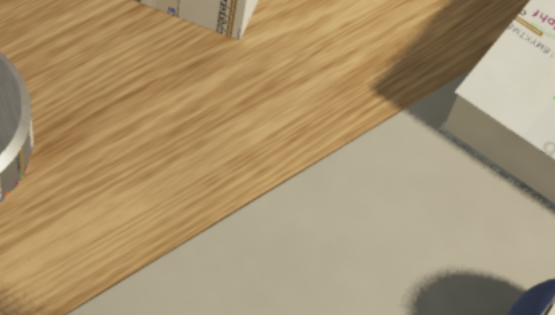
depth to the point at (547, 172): 0.67 m
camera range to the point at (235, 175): 0.68 m
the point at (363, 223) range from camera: 0.67 m
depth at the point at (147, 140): 0.68 m
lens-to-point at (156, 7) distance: 0.71 m
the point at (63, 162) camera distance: 0.67 m
